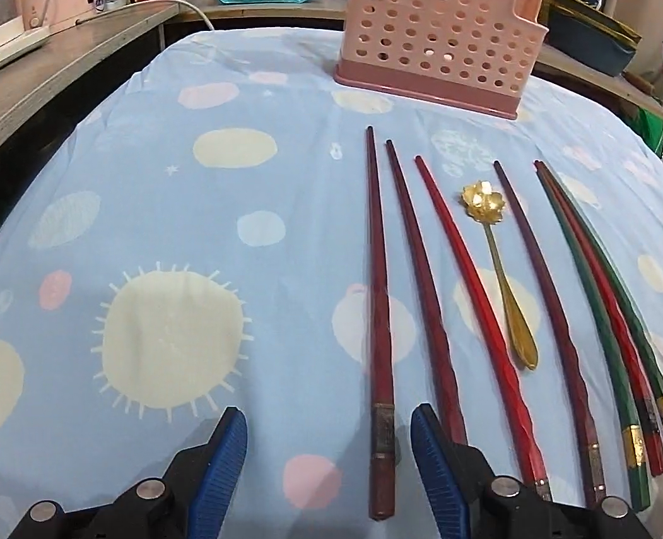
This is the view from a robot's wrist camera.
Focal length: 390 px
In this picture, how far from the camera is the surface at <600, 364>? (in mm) 153 mm
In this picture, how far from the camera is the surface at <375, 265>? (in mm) 176 mm
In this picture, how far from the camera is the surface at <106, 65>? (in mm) 328 mm
